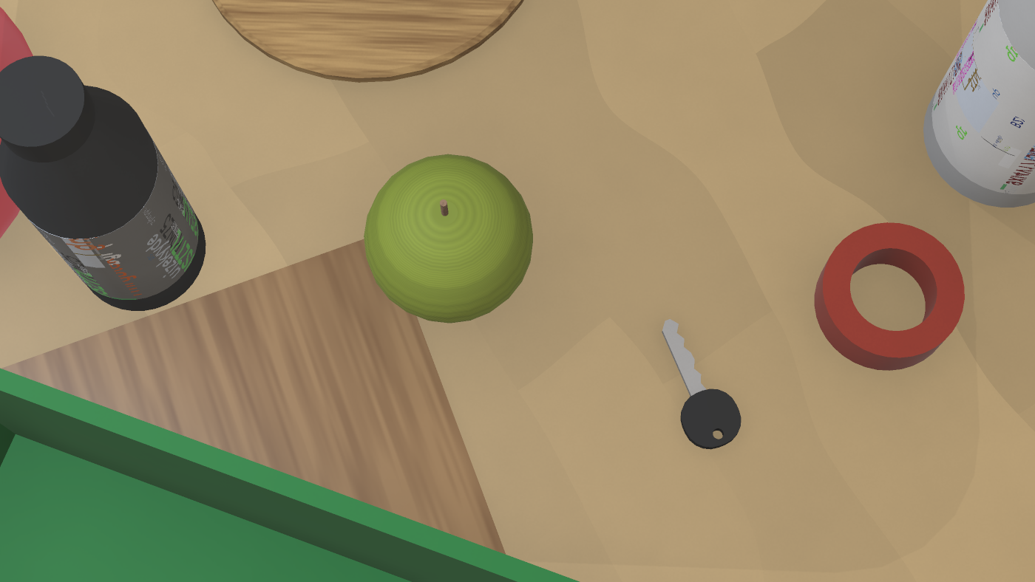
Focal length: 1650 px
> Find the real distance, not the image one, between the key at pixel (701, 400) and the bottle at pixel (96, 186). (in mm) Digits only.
233
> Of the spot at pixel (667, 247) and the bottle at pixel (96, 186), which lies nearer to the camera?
bottle at pixel (96, 186)
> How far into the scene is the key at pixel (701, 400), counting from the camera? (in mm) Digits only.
614
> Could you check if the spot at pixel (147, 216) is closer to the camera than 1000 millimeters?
Yes
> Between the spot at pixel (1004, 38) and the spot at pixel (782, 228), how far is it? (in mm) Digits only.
126
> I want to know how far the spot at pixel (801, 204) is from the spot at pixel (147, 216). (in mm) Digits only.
249
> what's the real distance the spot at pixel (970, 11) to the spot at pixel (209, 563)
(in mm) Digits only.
367
